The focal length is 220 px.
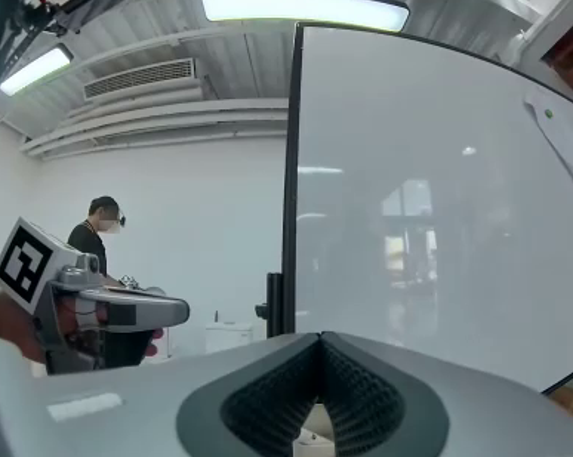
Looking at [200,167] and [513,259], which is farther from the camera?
[200,167]

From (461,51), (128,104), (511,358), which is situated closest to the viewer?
(511,358)

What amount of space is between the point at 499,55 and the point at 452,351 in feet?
7.919

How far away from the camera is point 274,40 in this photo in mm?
1536

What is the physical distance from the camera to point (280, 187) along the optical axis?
92.94 inches

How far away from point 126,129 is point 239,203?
161.2cm

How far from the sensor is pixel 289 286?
324mm

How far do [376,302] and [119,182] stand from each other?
3.196 m

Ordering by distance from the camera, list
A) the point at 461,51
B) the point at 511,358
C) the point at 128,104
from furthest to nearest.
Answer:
the point at 128,104, the point at 461,51, the point at 511,358

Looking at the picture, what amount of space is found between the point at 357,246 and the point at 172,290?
234.5 cm

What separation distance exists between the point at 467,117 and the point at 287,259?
0.489 meters

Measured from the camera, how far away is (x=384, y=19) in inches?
37.23

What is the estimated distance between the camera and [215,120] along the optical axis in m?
2.132

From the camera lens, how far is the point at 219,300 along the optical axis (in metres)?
2.144

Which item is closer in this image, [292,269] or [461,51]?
[292,269]

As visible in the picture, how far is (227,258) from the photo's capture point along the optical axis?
224.1 centimetres

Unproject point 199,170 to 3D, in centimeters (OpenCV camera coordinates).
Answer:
(-99.8, -64.5, 245.1)

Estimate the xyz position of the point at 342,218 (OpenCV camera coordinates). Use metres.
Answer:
(0.088, -0.016, 0.340)

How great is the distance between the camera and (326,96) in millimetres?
382

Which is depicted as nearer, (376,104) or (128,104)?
(376,104)

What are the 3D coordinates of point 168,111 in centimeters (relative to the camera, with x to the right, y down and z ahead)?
(-120.8, -114.5, 198.9)

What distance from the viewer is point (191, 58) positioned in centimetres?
159.1

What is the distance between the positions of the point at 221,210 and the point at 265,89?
4.469 feet
